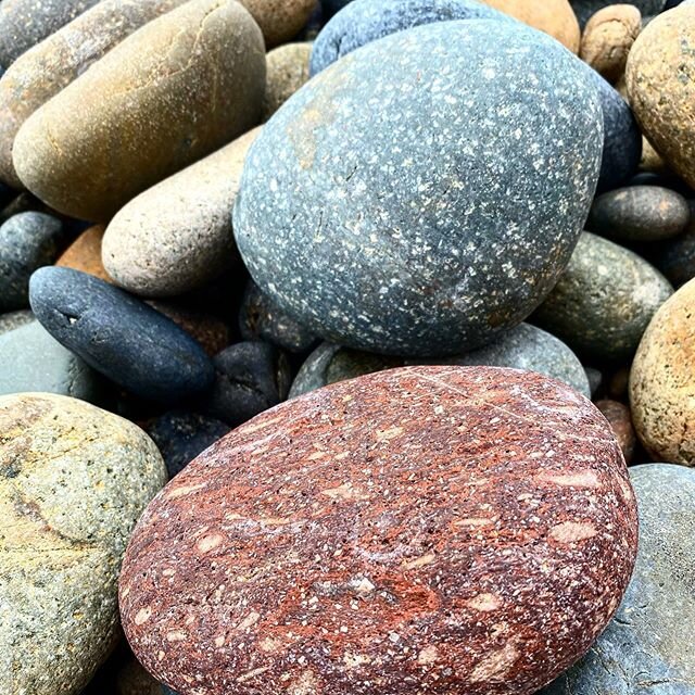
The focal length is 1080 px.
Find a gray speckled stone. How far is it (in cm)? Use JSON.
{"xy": [422, 189], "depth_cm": 33.1}
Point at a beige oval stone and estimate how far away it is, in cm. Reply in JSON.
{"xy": [178, 228], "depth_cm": 38.9}
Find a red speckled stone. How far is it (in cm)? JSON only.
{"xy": [386, 541], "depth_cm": 28.1}
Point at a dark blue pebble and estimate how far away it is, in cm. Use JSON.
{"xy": [118, 336], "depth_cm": 37.5}
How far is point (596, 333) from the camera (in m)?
0.40
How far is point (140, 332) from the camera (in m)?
0.38
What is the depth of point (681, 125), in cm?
38.7
